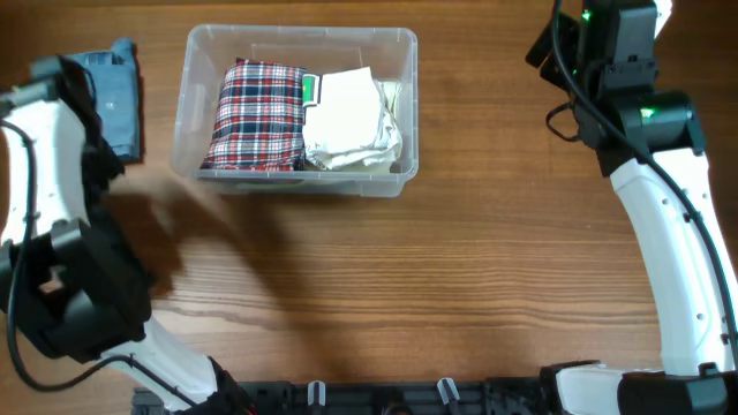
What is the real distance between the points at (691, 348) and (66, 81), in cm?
64.8
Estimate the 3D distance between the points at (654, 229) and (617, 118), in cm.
9.9
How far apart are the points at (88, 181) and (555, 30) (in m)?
0.625
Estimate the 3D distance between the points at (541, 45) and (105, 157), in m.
0.597
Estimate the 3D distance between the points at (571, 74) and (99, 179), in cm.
61.8
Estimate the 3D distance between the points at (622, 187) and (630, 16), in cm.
14.7
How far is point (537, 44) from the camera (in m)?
0.621
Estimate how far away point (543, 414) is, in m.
0.722
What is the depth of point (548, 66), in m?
0.611
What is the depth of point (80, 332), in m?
0.472
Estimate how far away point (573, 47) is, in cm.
59.4
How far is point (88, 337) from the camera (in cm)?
47.7
